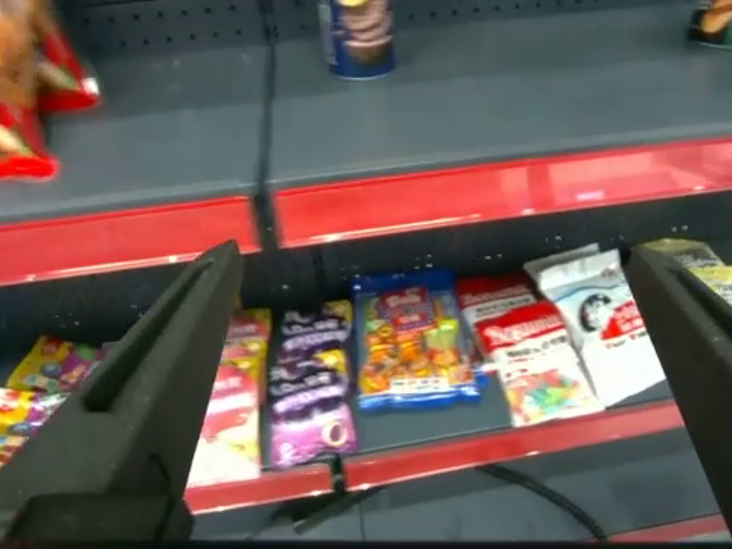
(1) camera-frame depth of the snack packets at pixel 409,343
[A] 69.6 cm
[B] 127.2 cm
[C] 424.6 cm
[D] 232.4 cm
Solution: [A]
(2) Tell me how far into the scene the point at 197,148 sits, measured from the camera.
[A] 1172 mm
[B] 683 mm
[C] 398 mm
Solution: [C]
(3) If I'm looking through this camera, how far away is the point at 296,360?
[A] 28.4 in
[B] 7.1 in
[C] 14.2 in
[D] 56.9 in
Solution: [A]
